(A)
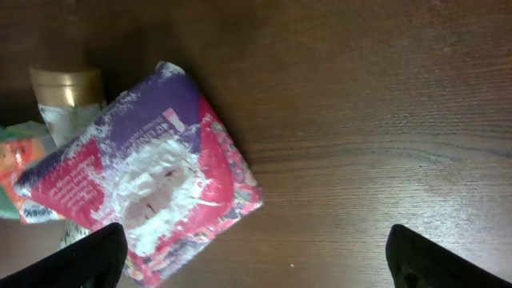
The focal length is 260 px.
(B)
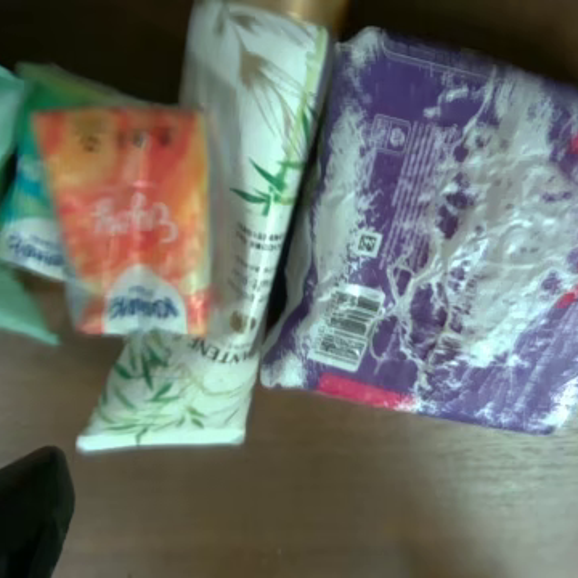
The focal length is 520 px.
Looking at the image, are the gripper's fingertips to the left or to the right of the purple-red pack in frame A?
right
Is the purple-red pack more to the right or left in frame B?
right
